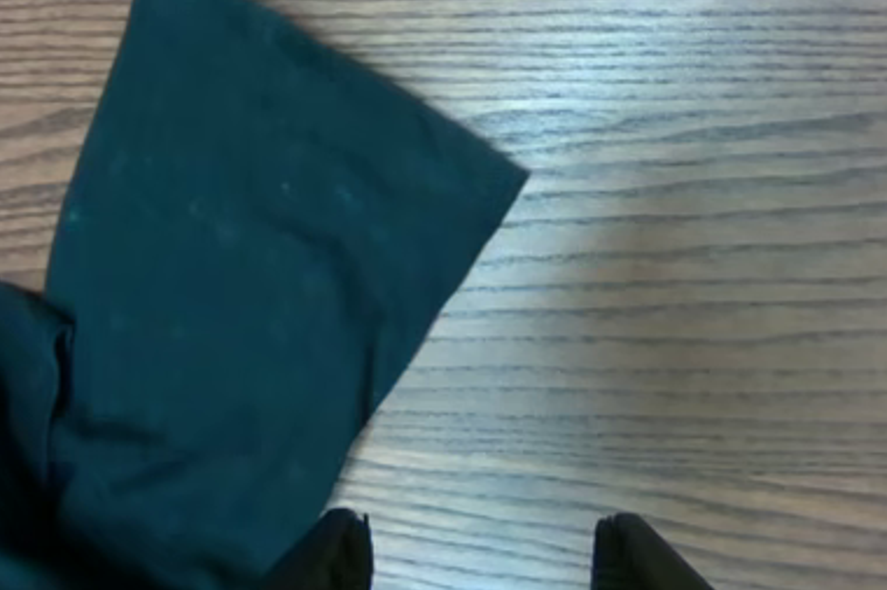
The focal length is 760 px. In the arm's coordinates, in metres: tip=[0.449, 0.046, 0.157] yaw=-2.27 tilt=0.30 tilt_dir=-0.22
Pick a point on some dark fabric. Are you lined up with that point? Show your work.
Dark fabric: pixel (57, 479)
Where the gripper would land: (549, 301)
Gap right in the picture ≈ -0.188 m
Gap up in the picture ≈ -0.076 m
Picture right, in the arm's axes = (cos(yaw), sin(yaw)) = (cos(-2.27), sin(-2.27)) = (-0.644, -0.765)
Picture up, in the arm's axes = (-sin(yaw), cos(yaw)) = (0.765, -0.644)
Move = gap right × picture right + gap up × picture up = -0.188 × (-0.644, -0.765) + (-0.076) × (0.765, -0.644) = (0.063, 0.193) m
Target = tip + move = (0.449, 0.046) + (0.063, 0.193) = (0.512, 0.239) m
Distance to move = √(0.063² + 0.193²) = 0.203 m
Lined up (within 0.02 m)? 0.203 ≥ 0.02, so no
